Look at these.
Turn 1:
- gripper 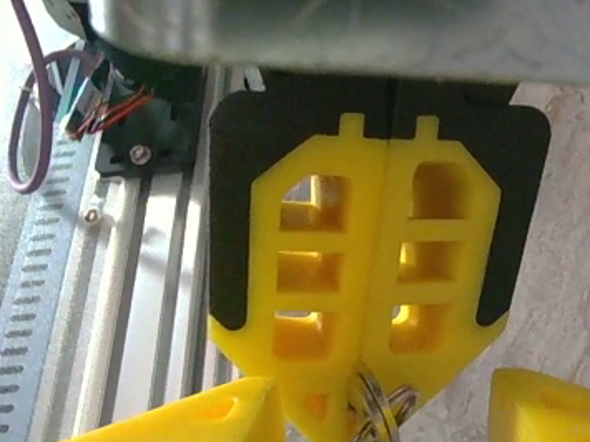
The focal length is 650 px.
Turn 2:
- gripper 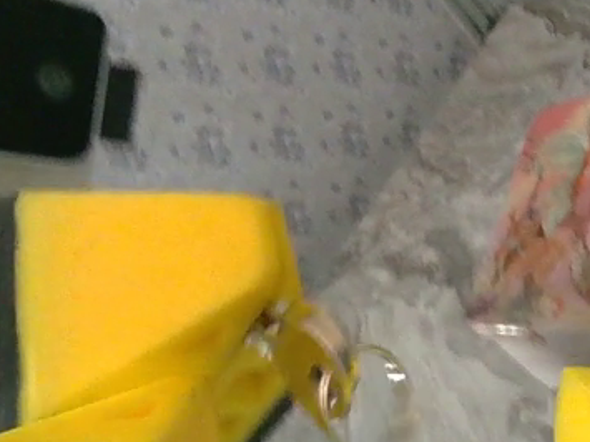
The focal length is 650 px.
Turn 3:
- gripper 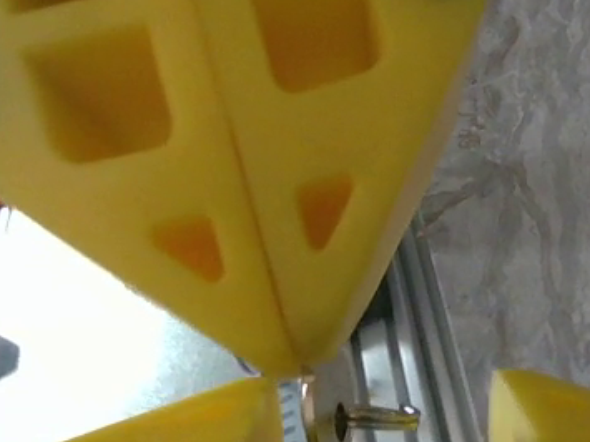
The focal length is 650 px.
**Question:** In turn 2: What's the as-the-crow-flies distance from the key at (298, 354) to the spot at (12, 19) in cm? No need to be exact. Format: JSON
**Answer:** {"result_cm": 11}

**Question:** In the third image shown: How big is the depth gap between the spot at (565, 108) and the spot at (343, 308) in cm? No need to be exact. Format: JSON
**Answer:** {"result_cm": 37}

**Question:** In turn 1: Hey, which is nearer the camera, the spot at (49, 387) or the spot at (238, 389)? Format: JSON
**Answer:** {"result": "spot at (238, 389)"}

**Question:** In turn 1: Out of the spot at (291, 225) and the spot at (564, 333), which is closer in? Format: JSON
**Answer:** {"result": "spot at (291, 225)"}

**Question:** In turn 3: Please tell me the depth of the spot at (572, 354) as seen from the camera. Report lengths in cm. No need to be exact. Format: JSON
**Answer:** {"result_cm": 36}

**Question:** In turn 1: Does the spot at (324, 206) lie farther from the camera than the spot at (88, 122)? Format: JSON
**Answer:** {"result": false}

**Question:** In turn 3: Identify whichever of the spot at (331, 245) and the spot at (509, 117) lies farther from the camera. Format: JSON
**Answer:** {"result": "spot at (509, 117)"}

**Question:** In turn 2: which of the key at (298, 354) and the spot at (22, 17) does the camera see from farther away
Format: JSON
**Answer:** {"result": "spot at (22, 17)"}

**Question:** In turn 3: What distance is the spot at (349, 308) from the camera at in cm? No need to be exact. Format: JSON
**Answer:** {"result_cm": 7}

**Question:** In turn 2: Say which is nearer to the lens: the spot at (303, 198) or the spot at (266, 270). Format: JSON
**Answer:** {"result": "spot at (266, 270)"}

